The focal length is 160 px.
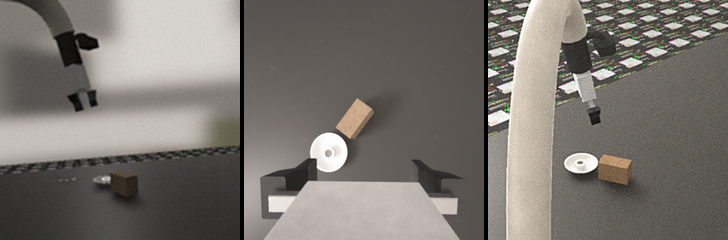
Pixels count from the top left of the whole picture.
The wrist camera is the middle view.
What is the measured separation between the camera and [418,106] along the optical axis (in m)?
0.357

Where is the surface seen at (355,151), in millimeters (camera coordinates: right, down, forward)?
(-20, 70, 365)

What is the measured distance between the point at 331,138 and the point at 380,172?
0.426ft

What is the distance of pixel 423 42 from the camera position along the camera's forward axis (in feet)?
1.226

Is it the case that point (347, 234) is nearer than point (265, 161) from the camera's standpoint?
Yes

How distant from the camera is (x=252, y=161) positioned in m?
0.397

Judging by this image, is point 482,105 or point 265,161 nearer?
point 482,105

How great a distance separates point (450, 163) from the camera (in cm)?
33.4

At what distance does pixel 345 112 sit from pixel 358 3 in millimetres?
279

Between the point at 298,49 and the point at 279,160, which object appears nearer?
the point at 279,160

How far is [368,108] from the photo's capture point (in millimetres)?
323

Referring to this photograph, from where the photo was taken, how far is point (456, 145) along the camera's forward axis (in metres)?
0.337

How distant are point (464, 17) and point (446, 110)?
21.6 cm

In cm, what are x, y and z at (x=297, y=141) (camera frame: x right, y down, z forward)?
(-15.7, 5.0, 38.7)

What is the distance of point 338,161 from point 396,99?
18.8cm

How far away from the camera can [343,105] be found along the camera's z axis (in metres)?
0.382

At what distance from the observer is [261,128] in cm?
40.5
